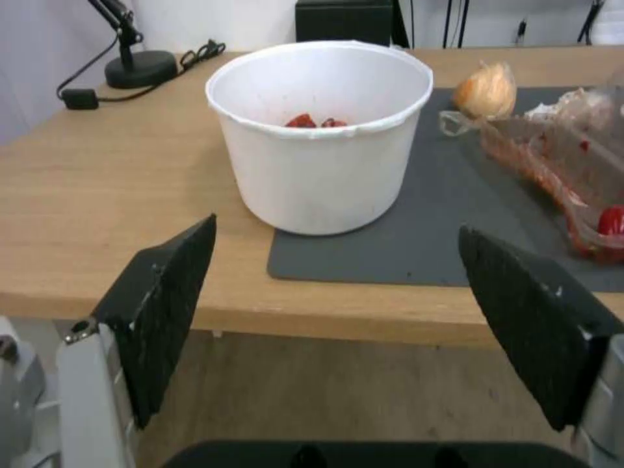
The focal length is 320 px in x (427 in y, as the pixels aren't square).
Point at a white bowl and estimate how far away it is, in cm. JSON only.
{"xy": [311, 181], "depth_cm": 26.8}
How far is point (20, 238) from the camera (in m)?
0.331
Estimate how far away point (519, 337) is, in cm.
9.2
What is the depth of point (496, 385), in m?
1.077
